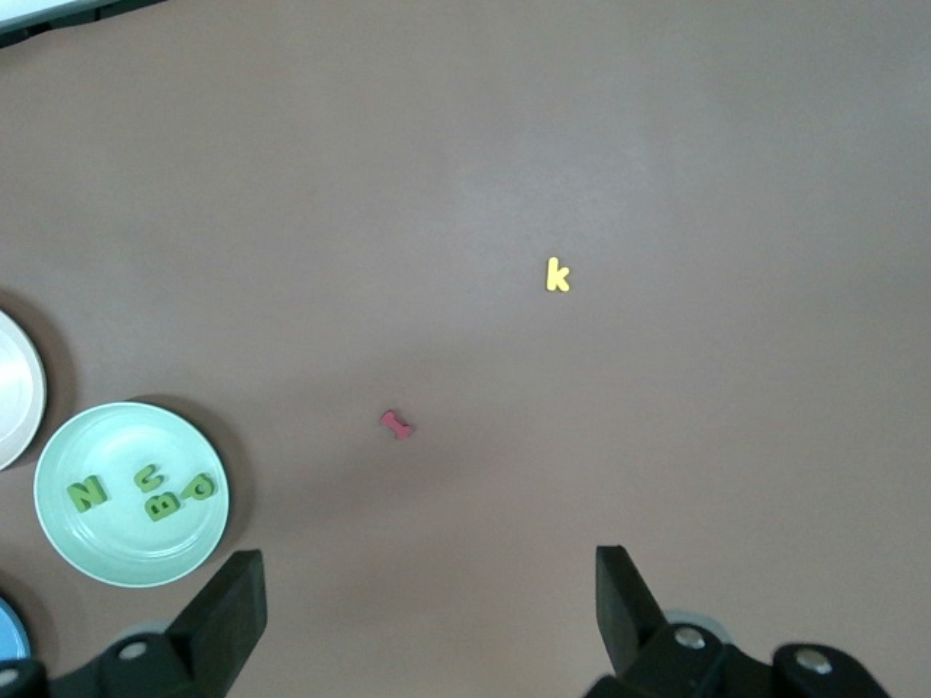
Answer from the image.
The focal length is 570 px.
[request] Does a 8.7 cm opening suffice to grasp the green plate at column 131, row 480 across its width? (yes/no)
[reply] no
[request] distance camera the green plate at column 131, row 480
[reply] 59.3 cm
